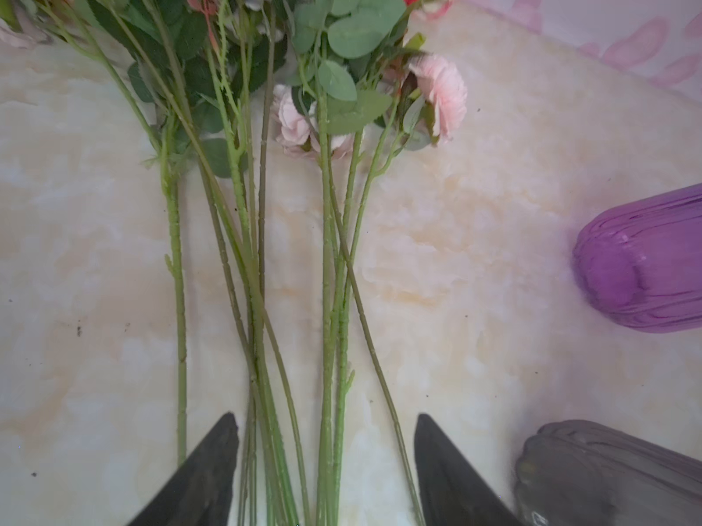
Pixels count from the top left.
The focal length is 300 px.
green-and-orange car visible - 0
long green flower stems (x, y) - <258, 318>
